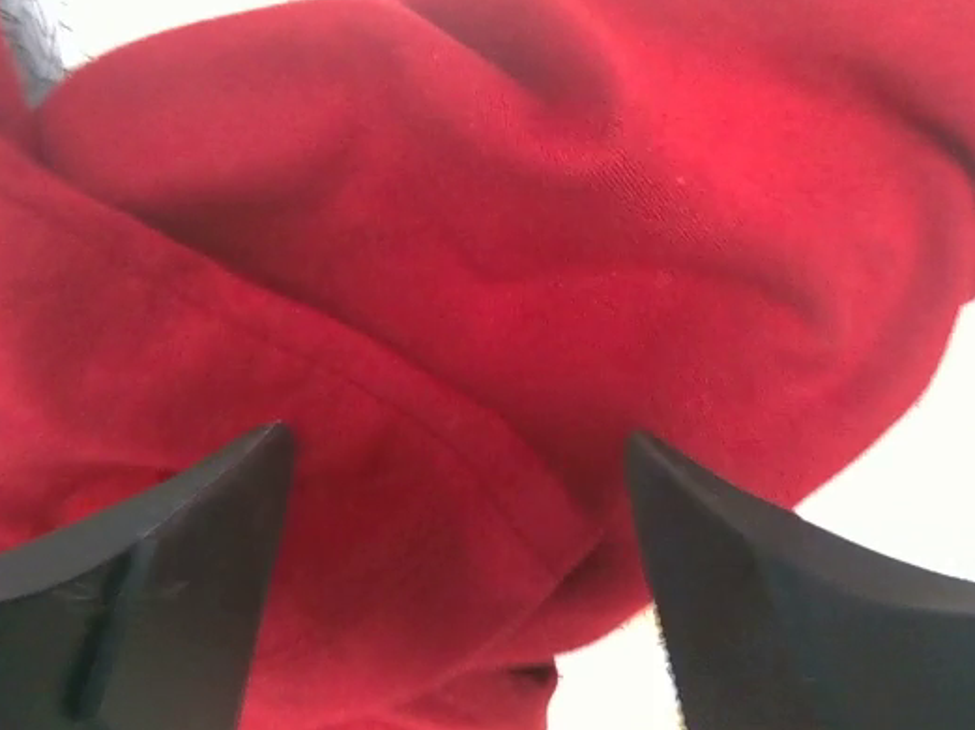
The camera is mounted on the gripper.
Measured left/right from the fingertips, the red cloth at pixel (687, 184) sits 0.043 m to the right.
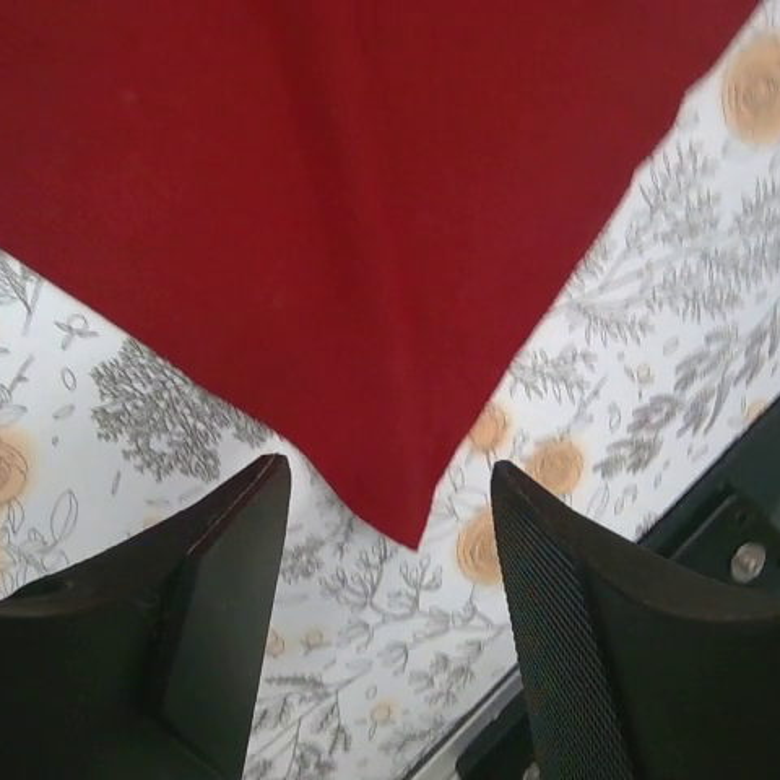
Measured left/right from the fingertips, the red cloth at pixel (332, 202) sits 0.019 m to the left.
